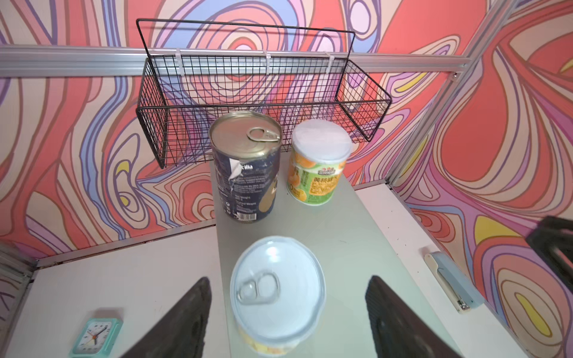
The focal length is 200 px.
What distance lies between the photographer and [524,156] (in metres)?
0.50

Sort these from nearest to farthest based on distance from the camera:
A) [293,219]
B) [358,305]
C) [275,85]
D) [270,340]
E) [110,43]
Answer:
[270,340]
[358,305]
[293,219]
[110,43]
[275,85]

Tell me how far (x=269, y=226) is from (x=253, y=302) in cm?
11.4

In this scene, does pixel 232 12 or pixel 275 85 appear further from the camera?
pixel 275 85

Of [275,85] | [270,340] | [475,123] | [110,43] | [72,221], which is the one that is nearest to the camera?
[270,340]

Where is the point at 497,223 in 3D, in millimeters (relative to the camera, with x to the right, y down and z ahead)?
(594, 128, 568)

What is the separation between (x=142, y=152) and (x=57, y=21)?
0.749 ft

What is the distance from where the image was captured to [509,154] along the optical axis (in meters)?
0.52

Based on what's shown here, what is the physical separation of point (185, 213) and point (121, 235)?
0.18 meters

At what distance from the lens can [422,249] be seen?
66.4cm

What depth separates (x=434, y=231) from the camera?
0.75 metres

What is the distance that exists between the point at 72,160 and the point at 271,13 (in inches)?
19.00

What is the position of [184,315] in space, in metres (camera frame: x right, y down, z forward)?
(-0.039, 0.049, 0.076)

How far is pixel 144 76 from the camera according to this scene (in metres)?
0.26

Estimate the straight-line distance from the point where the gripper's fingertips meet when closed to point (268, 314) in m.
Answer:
0.07

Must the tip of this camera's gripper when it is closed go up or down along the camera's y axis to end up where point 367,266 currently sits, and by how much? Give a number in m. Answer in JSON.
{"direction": "down", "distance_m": 0.051}

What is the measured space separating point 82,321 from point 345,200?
62.5cm

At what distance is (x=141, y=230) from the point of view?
0.59 metres

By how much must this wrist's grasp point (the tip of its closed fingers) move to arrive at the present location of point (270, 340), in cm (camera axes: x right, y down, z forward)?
(-1.2, 5.4, 4.2)

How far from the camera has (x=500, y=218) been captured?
559 millimetres

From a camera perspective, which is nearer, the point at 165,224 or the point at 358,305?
the point at 358,305

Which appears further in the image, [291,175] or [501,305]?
[501,305]

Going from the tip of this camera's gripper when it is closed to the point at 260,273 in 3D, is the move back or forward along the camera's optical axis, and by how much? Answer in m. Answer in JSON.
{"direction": "forward", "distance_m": 0.070}

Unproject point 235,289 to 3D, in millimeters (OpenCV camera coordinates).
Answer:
(-41, 83, 156)

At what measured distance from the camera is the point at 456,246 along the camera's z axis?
0.69 m

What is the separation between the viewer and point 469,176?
2.013 ft

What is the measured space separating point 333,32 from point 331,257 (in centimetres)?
42.2
